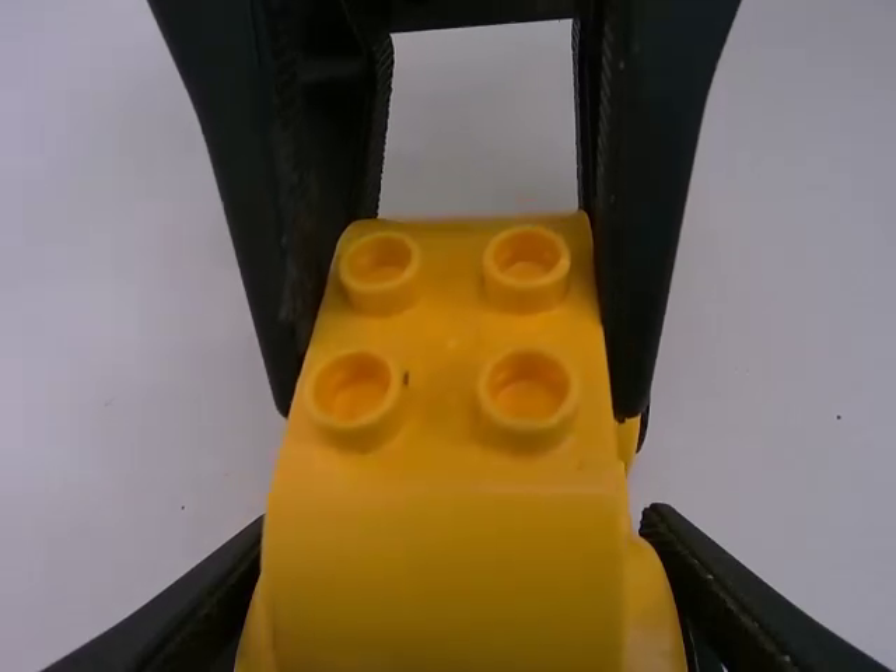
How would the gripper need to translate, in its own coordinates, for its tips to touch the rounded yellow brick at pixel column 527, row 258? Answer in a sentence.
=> In gripper coordinates, the offset from the fingertips to the rounded yellow brick at pixel column 527, row 258 is 0.8 cm to the right, 5.3 cm up and 0.7 cm back.
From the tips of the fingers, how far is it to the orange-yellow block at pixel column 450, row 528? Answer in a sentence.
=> The orange-yellow block lies roughly 4.9 cm from the fingertips.
